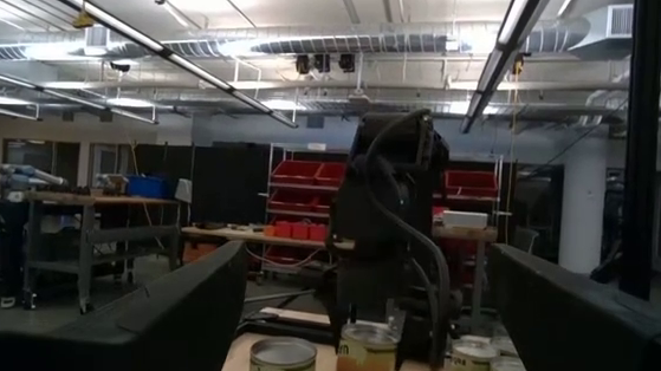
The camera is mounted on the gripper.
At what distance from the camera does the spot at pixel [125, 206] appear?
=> The depth of the spot at pixel [125, 206] is 147.5 in.
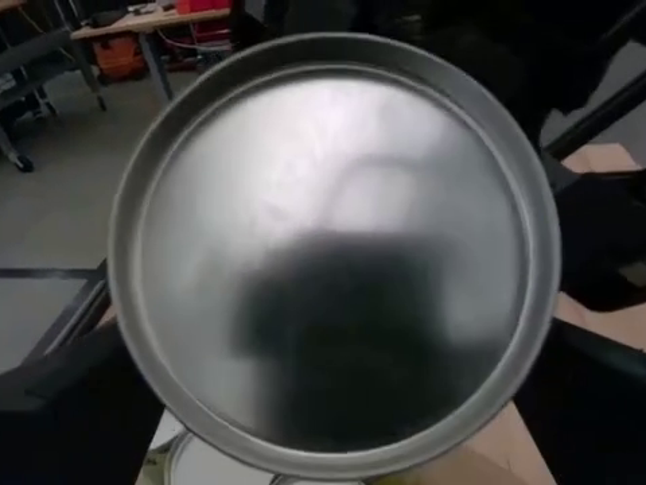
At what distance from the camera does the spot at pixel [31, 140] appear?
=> The depth of the spot at pixel [31, 140] is 143.3 in.
